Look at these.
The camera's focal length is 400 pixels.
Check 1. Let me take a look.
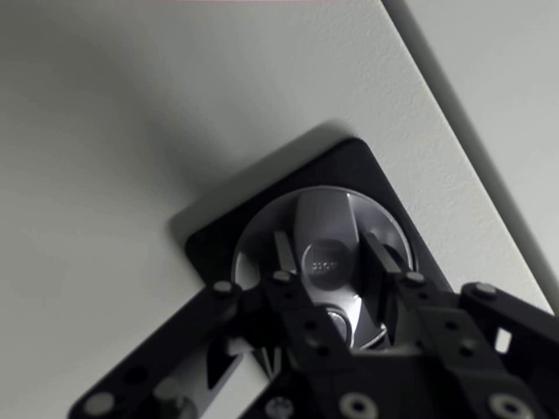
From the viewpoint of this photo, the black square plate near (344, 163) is 162 mm away.
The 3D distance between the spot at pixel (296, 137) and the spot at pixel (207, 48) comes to 50 mm.
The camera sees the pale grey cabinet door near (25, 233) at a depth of 159 mm.
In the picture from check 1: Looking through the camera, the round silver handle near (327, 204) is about 161 mm away.
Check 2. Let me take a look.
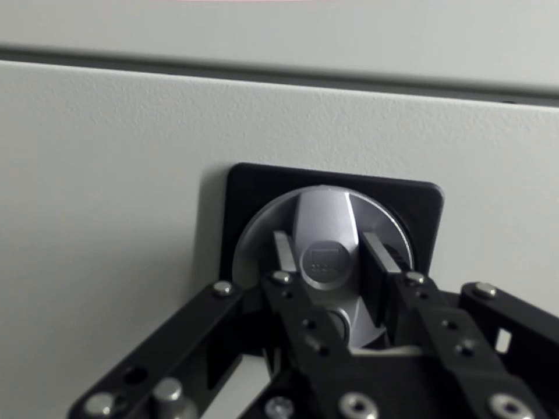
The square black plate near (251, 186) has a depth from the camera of 163 mm.
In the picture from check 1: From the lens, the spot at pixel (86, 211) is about 160 mm away.
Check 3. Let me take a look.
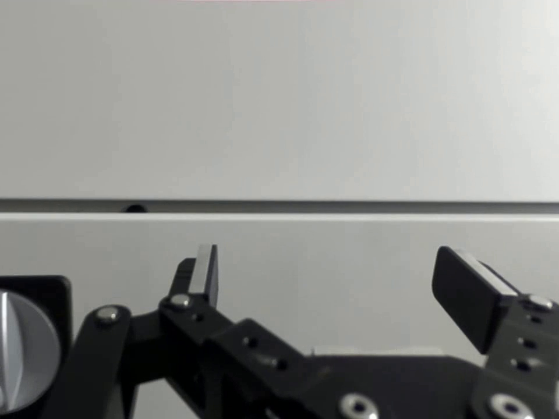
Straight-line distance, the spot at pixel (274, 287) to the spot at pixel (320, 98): 128 mm.
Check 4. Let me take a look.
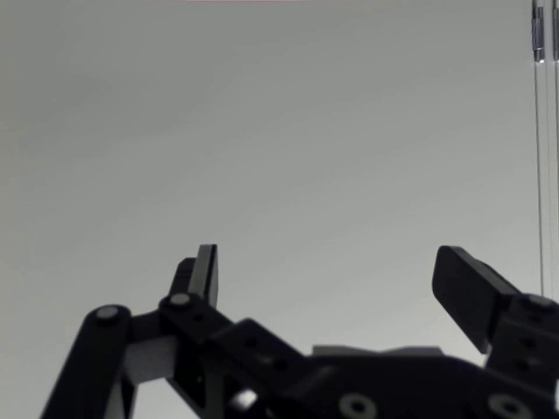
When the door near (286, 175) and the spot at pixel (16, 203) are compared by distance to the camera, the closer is the spot at pixel (16, 203).
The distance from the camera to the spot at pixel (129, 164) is 269 mm.
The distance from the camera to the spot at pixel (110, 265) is 266 mm.
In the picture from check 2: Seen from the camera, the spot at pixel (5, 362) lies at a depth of 185 mm.
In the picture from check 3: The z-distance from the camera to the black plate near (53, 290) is 229 mm.
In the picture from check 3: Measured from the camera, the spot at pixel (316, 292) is 264 mm away.
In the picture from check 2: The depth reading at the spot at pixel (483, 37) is 155 mm.
